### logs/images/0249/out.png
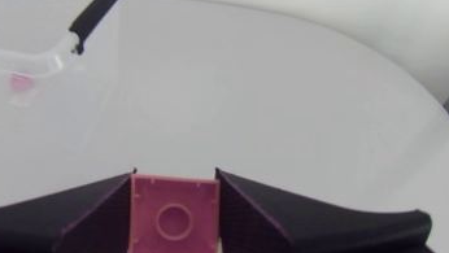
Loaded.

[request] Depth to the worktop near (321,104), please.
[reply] About 465 mm
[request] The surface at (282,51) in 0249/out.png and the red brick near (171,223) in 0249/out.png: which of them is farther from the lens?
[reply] The surface at (282,51) in 0249/out.png
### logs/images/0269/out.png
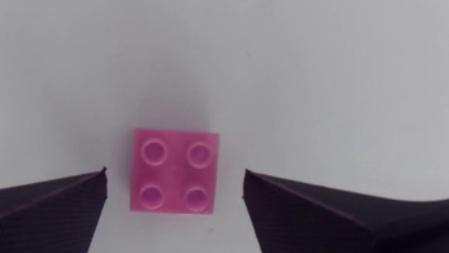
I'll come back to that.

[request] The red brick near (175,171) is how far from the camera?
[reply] About 103 mm
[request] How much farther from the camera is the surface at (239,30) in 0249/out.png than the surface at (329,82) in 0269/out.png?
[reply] 416 mm
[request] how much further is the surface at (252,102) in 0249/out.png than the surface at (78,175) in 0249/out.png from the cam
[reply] About 119 mm
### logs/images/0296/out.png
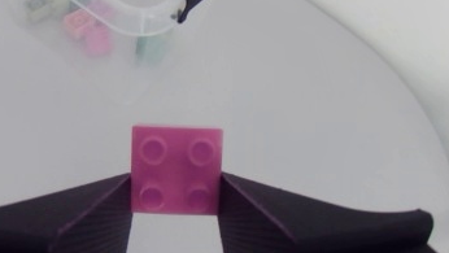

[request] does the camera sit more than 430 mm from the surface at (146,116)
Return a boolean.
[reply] False
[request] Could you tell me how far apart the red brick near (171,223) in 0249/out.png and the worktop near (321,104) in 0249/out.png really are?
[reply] About 414 mm
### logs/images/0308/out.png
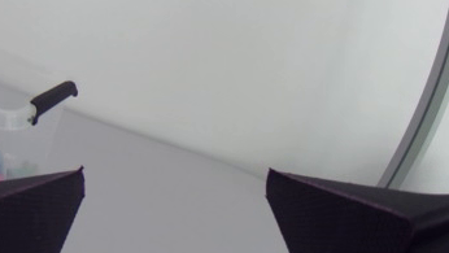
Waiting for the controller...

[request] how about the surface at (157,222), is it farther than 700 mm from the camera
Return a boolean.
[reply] False
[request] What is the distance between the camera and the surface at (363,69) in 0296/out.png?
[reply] About 525 mm
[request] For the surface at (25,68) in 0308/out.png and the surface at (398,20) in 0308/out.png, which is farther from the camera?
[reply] The surface at (398,20) in 0308/out.png
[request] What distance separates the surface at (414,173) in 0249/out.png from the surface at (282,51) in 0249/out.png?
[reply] About 326 mm
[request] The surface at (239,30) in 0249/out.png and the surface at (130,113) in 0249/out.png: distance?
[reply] About 285 mm
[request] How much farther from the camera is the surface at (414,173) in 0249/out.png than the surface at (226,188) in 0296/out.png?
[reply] 319 mm
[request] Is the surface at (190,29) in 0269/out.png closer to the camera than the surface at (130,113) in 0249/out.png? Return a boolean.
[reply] True
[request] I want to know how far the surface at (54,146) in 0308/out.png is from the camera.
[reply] About 498 mm
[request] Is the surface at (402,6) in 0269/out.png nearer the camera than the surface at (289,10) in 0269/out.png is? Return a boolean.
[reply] False
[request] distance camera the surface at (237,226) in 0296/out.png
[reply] About 78 mm
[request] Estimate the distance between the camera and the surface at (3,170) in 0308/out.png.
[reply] About 263 mm
